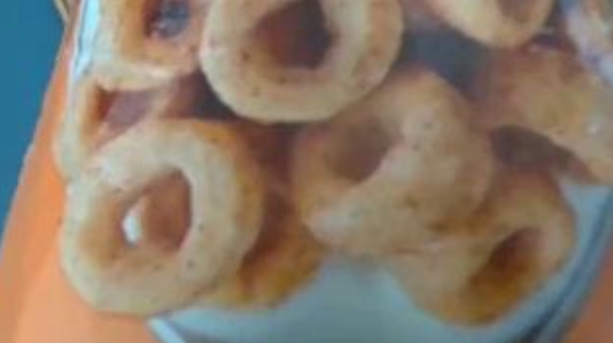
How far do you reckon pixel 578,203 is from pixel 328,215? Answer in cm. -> approx. 2.6 cm
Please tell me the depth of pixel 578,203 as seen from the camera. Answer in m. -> approx. 0.067 m
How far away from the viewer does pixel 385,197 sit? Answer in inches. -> approx. 2.5 in
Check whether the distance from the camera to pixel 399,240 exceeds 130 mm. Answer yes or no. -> no
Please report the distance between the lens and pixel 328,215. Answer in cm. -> approx. 6.3 cm
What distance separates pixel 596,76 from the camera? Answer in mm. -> approx. 69 mm
